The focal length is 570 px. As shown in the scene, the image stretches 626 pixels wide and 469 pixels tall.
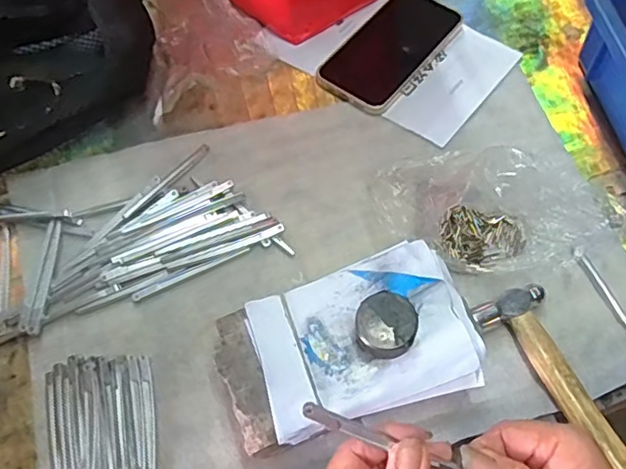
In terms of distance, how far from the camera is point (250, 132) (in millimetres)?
489

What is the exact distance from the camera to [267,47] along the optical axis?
1.739 ft

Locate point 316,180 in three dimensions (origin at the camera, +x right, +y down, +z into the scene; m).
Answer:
(0.006, -0.043, 0.465)

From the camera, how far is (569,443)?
26.9cm

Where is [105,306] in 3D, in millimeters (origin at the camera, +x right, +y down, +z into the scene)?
(-144, 52, 425)

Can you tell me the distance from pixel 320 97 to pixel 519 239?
0.684 ft

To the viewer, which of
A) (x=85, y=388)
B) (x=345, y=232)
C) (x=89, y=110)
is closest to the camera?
(x=85, y=388)

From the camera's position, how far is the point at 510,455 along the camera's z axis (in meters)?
0.282

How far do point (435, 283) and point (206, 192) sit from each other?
0.196 m

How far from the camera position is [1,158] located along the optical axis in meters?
0.484

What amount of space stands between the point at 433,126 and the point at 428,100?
0.102 feet

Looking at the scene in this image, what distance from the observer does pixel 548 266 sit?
0.412 m

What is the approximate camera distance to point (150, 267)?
43.2 cm

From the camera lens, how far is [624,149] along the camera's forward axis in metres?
0.466

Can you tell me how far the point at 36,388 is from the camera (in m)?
0.400

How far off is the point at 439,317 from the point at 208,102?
279mm

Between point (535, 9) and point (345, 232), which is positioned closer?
point (345, 232)

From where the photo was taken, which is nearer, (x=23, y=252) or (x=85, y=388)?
(x=85, y=388)

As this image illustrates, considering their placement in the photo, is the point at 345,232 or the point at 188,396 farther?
the point at 345,232

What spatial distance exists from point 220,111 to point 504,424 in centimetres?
34.8

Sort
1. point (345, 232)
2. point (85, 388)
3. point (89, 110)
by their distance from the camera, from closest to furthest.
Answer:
1. point (85, 388)
2. point (345, 232)
3. point (89, 110)

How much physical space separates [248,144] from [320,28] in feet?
0.464

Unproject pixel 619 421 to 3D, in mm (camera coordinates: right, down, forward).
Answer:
(495, 302, 854)
